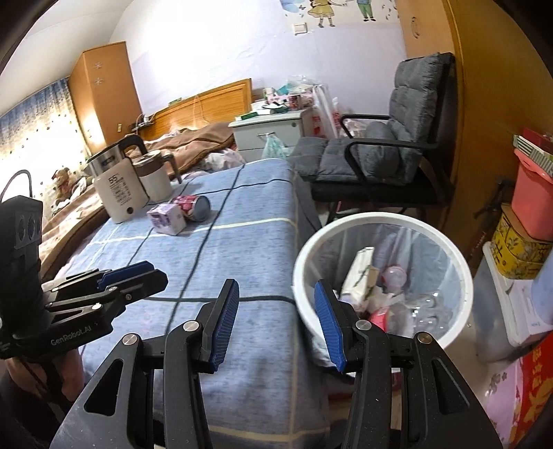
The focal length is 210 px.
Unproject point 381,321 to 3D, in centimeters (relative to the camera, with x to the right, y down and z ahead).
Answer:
(13.4, 11.2, 22.8)

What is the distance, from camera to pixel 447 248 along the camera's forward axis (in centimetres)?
23.4

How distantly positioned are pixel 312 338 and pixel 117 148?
64.6cm

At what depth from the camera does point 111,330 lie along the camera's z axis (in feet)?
0.31

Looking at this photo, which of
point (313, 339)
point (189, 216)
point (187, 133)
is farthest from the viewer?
point (187, 133)

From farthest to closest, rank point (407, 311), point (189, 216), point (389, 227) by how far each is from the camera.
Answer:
point (189, 216) > point (389, 227) > point (407, 311)

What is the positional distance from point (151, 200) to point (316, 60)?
126.4 centimetres

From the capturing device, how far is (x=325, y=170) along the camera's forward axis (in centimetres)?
64.4

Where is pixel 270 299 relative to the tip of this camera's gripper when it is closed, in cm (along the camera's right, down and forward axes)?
(-0.6, 4.1, 10.9)

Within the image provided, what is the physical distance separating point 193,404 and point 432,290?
0.36 metres

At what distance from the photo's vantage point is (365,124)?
1092 millimetres

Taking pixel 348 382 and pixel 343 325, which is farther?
pixel 348 382

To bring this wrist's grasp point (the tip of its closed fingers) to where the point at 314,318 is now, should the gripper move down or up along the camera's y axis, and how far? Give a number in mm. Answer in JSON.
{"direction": "down", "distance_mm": 53}

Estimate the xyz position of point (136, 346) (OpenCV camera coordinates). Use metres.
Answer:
(-0.053, 0.044, 0.060)

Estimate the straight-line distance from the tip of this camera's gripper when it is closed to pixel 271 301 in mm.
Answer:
114

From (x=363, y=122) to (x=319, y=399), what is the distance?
4.394 ft

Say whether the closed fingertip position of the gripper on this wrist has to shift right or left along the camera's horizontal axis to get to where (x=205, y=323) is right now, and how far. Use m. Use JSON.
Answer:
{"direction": "left", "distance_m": 0.031}

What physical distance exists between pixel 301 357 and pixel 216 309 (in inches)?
6.24

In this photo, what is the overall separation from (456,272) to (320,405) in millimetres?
282

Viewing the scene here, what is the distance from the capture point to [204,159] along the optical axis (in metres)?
0.97

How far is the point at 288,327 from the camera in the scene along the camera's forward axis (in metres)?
0.21

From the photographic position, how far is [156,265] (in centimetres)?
32.4

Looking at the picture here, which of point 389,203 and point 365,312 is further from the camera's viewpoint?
point 389,203

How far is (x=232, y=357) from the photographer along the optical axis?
0.19m

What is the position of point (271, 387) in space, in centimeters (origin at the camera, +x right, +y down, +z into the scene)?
(-0.3, 14.2, 15.8)

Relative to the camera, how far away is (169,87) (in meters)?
1.49

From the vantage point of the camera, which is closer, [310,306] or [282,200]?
[310,306]
